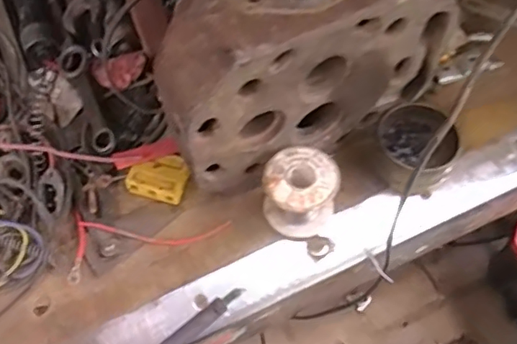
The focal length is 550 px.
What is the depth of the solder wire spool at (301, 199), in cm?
43.1
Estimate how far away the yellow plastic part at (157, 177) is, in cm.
45.9
